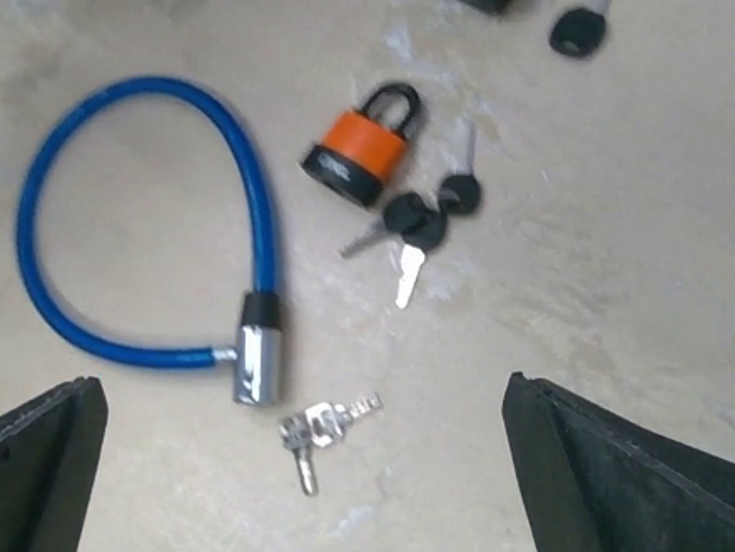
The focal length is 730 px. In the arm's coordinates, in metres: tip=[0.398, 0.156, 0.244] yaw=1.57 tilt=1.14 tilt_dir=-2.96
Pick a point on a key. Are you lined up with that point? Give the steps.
Key: pixel (423, 241)
Where the gripper would land if lowered vertically: (488, 470)
Offset right in the picture ≈ -0.021 m
Offset up in the picture ≈ 0.115 m
Picture right, in the arm's axes = (cos(yaw), sin(yaw)) = (cos(1.57), sin(1.57)) = (0.001, 1.000)
Picture up, in the arm's axes = (-sin(yaw), cos(yaw)) = (-1.000, 0.001)
Move = offset right × picture right + offset up × picture up = -0.021 × (0.001, 1.000) + 0.115 × (-1.000, 0.001) = (-0.115, -0.021) m
New position = tip + move = (0.398, 0.156) + (-0.115, -0.021) = (0.283, 0.135) m
Distance to move = √((-0.115)² + (-0.021)²) = 0.117 m
Lined up (within 0.02 m)? 0.117 ≥ 0.02, so no
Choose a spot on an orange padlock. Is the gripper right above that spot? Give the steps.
Orange padlock: pixel (353, 159)
Where the gripper would land if lowered vertically: (488, 470)
Offset right in the picture ≈ -0.051 m
Offset up in the picture ≈ 0.159 m
Picture right, in the arm's axes = (cos(yaw), sin(yaw)) = (cos(1.57), sin(1.57)) = (0.001, 1.000)
Picture up, in the arm's axes = (-sin(yaw), cos(yaw)) = (-1.000, 0.001)
Move = offset right × picture right + offset up × picture up = -0.051 × (0.001, 1.000) + 0.159 × (-1.000, 0.001) = (-0.159, -0.051) m
New position = tip + move = (0.398, 0.156) + (-0.159, -0.051) = (0.239, 0.105) m
Distance to move = √((-0.159)² + (-0.051)²) = 0.167 m
Lined up (within 0.02 m)? 0.167 ≥ 0.02, so no
